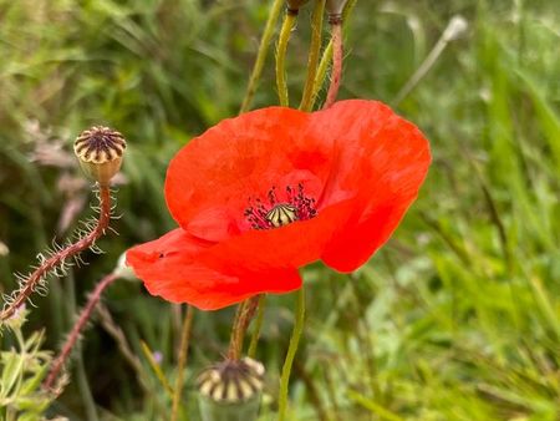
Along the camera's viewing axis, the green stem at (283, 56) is 0.400 meters out.
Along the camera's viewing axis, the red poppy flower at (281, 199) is 0.426 meters out.
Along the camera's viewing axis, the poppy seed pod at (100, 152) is 0.372 meters out.
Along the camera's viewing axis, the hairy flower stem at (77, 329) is 0.459 meters out.
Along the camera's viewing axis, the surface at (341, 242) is 0.385 meters out.
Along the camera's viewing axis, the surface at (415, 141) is 0.393 meters out.
